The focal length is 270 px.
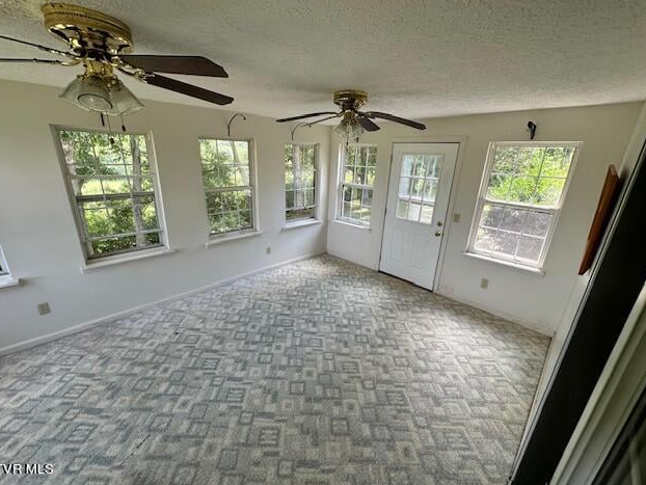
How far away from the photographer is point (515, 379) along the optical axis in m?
2.33

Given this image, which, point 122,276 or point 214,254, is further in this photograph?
point 214,254

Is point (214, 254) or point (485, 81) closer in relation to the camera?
point (485, 81)

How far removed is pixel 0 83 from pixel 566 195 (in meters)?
4.89

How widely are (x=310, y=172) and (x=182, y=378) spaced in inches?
134

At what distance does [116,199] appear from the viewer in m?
2.79

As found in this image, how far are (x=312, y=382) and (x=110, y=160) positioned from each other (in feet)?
9.45

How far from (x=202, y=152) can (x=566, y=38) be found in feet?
10.7

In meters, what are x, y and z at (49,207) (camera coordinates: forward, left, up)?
(2.36, 2.42, 0.31)

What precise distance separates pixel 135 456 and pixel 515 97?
3.63m

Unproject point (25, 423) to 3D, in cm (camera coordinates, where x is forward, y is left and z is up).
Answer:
(179, 199, -121)

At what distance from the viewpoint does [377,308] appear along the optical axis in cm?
333

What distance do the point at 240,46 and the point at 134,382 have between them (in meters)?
2.49

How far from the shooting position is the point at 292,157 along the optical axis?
420 cm

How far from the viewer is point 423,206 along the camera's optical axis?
369cm

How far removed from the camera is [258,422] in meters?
1.86

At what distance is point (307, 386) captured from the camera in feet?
7.09

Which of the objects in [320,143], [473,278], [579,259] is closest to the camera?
[579,259]

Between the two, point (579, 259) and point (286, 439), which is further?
point (579, 259)

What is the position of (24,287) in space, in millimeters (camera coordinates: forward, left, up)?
(2357, 2643, -394)

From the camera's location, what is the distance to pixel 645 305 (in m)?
0.65

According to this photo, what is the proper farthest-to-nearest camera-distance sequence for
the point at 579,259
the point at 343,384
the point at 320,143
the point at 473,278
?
the point at 320,143 > the point at 473,278 > the point at 579,259 > the point at 343,384

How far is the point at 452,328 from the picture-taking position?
2995 millimetres
